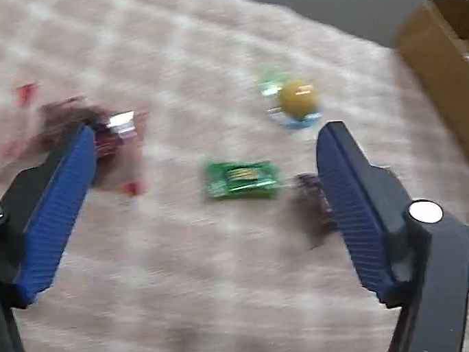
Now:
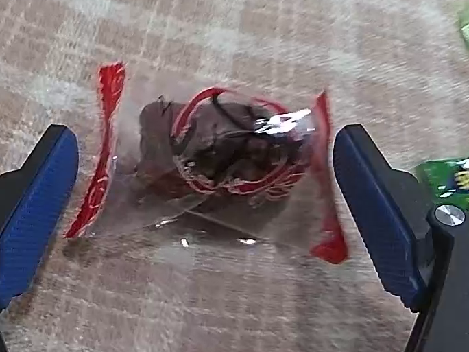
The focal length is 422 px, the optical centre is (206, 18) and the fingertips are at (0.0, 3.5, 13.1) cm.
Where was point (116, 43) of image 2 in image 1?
[32, 72]
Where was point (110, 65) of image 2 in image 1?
[28, 84]
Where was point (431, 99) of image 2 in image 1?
[227, 125]
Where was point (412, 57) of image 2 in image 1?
[218, 99]
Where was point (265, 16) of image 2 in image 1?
[122, 66]
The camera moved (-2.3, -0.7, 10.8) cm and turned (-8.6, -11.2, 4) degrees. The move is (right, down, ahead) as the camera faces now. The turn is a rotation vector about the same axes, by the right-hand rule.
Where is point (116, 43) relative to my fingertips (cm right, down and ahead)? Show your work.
In image 1: (32, 72)
Lens distortion: too large to triangulate
Depth: about 14.3 cm
Right of the camera = (x - centre x) * depth / focal length = (116 - 206) * 14.3 / 422 = -3.0 cm
Down from the camera = (y - centre y) * depth / focal length = (43 - 18) * 14.3 / 422 = 0.8 cm
From the fingertips = (right, down, depth) - fingertips = (-3.0, 0.8, 14.3) - (0.0, 3.5, 13.1) = (-3.0, -2.7, 1.2) cm
Between the fingers? no
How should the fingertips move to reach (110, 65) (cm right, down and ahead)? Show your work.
In image 1: (28, 84)
Lens distortion: too large to triangulate
Depth: about 13.7 cm
Right of the camera = (x - centre x) * depth / focal length = (110 - 206) * 13.7 / 422 = -3.1 cm
Down from the camera = (y - centre y) * depth / focal length = (65 - 18) * 13.7 / 422 = 1.5 cm
From the fingertips = (right, down, depth) - fingertips = (-3.1, 1.5, 13.7) - (0.0, 3.5, 13.1) = (-3.1, -2.0, 0.6) cm
Between the fingers? maybe
